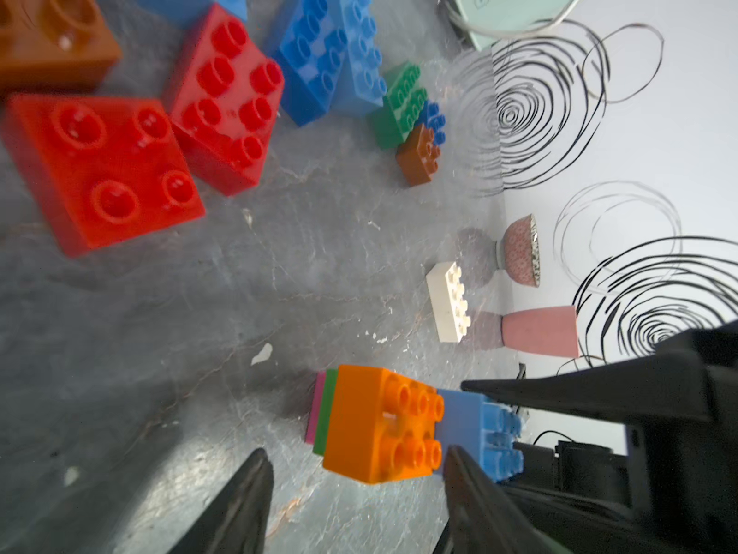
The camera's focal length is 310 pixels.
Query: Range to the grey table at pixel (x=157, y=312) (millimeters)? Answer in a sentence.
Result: The grey table at pixel (x=157, y=312) sits 96 mm from the camera.
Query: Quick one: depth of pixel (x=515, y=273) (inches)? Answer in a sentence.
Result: From the viewpoint of this photo, pixel (x=515, y=273) is 20.5 in away.
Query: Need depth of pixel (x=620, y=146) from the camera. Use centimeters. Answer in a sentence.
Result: Relative to the camera, pixel (x=620, y=146) sits at a depth of 60.6 cm.
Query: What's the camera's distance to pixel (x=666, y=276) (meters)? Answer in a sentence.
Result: Pixel (x=666, y=276) sits 0.580 m from the camera.
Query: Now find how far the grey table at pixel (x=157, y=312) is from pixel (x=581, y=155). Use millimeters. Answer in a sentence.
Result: As the crow flies, pixel (x=581, y=155) to the grey table at pixel (x=157, y=312) is 769 mm.
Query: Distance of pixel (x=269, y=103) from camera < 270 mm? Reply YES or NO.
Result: YES
